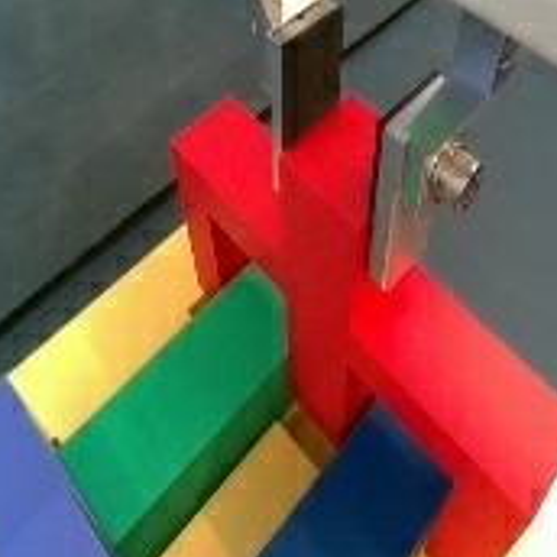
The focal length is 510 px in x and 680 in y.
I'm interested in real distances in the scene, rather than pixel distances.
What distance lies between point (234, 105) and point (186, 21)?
187 millimetres

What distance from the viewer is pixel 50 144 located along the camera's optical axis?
1.051 feet

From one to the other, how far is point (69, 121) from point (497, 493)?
29.6 centimetres

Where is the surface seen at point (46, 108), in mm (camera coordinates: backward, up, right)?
(-320, 77, -140)

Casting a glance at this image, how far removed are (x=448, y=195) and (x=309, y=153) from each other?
1.81 inches

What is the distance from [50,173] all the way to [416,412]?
0.263 meters

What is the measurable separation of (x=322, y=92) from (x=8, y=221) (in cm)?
23.8

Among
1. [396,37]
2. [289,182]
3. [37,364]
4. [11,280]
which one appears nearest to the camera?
[289,182]

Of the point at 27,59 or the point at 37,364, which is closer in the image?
the point at 37,364

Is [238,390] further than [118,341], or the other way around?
[118,341]

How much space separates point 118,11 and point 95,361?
191 mm

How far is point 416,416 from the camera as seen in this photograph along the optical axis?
14.3 centimetres

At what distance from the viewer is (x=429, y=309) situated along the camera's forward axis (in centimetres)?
15.1

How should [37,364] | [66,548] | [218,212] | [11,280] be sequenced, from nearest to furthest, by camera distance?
[66,548]
[218,212]
[37,364]
[11,280]

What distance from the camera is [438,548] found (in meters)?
0.173

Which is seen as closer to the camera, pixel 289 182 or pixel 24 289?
pixel 289 182

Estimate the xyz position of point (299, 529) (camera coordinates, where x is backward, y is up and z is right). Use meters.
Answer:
(-0.163, -0.062, 0.007)

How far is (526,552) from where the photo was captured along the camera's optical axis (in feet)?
0.602

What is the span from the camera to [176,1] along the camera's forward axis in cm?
35.9

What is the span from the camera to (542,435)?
0.129 metres

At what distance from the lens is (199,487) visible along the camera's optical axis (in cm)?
19.4

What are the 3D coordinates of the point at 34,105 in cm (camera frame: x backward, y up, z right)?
(-31.6, 7.7, -14.6)

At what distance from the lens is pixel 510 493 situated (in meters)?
0.123
